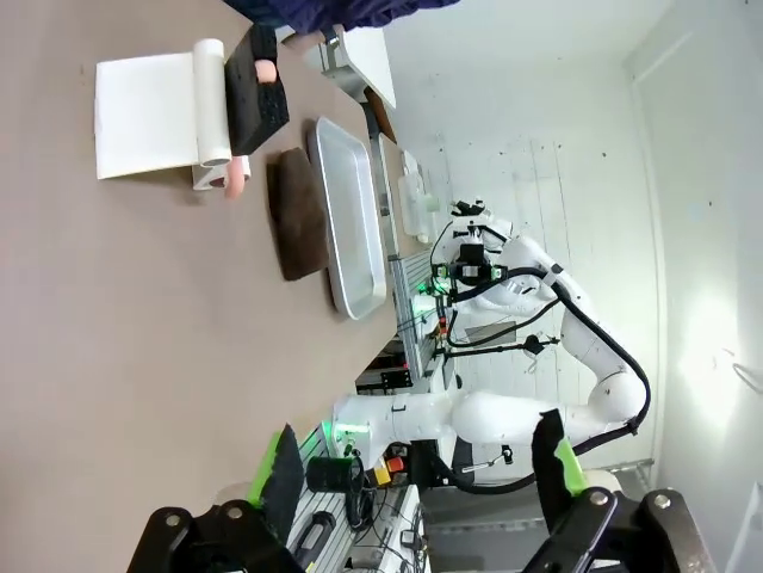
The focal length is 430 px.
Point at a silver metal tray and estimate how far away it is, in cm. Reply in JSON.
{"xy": [340, 160], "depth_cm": 84.8}
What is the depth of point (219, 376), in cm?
41.3
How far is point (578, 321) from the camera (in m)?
0.910
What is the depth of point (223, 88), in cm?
30.9
